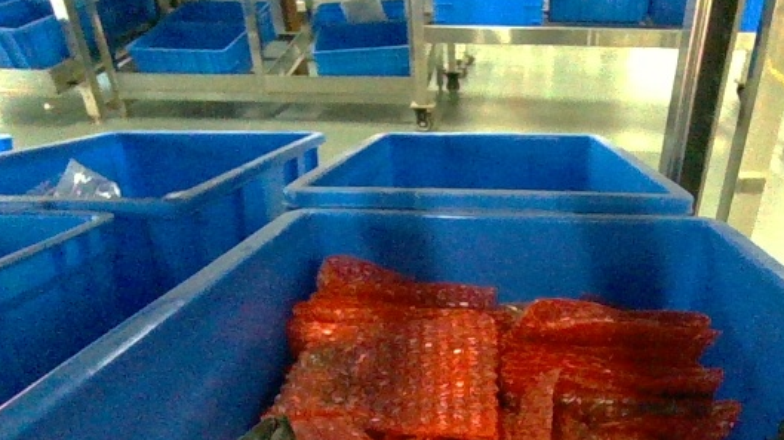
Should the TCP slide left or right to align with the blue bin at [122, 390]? Left
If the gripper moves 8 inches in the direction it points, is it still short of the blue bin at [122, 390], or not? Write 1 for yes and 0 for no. 0
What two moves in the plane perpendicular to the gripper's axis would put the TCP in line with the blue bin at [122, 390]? Left: 6.3 inches and down: 3.5 inches
